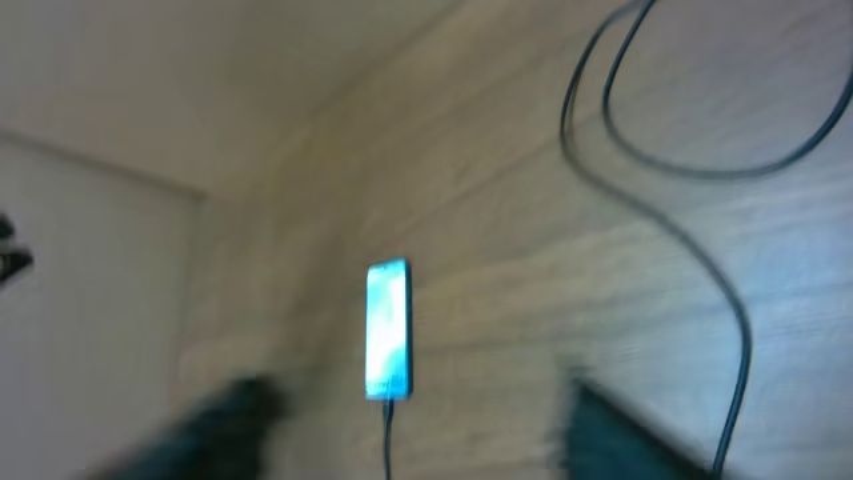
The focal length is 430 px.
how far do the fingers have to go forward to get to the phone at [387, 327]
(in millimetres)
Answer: 358
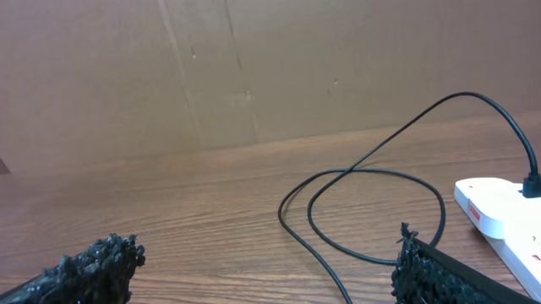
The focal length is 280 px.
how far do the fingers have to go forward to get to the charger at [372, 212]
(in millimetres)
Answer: 228
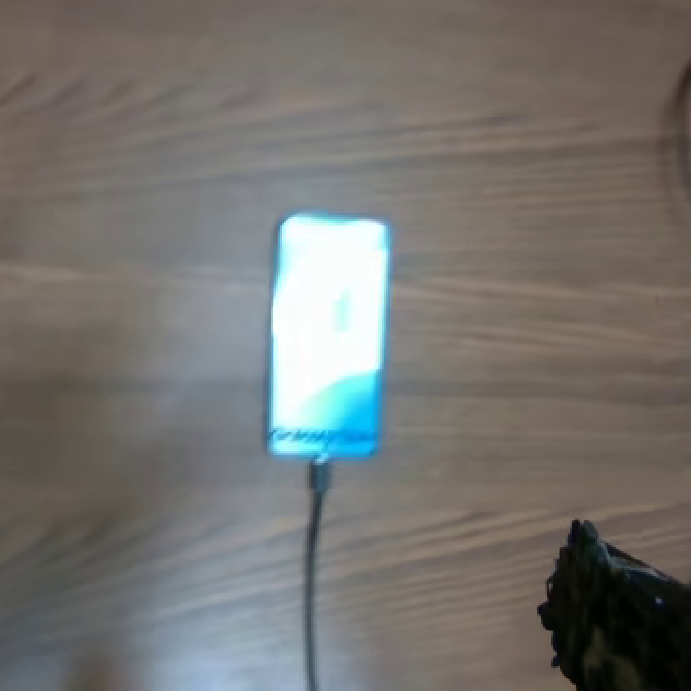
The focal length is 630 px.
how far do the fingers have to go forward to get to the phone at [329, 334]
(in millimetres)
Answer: 305
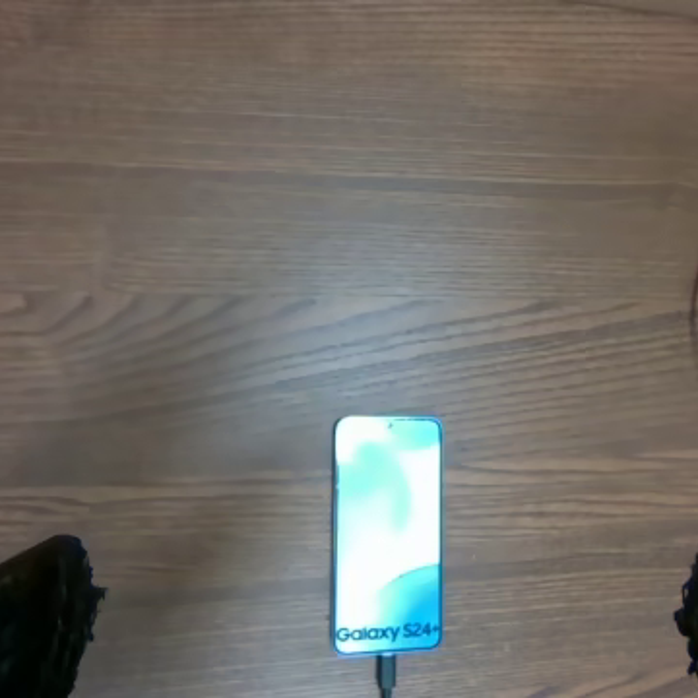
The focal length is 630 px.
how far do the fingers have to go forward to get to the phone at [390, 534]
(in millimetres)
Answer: 262
